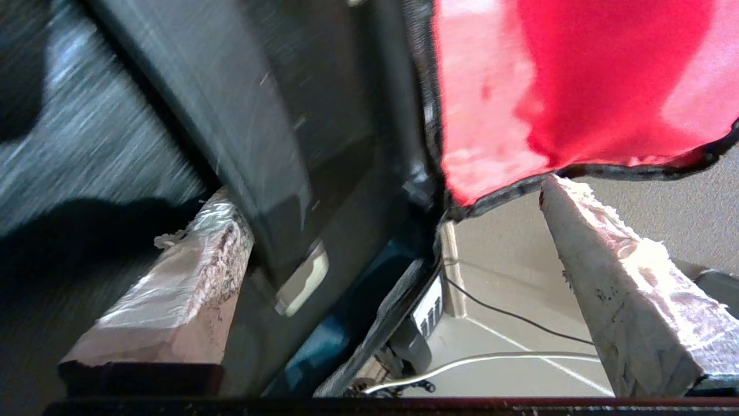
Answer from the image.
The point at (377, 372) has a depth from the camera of 59.6 centimetres.
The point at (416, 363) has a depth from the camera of 55.4 centimetres.
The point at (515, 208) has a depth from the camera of 41.0 centimetres.
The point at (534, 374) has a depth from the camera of 64.7 centimetres.
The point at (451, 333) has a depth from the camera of 72.8 centimetres.
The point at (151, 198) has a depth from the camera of 10.6 centimetres.
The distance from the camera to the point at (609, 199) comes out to 32.1 centimetres.
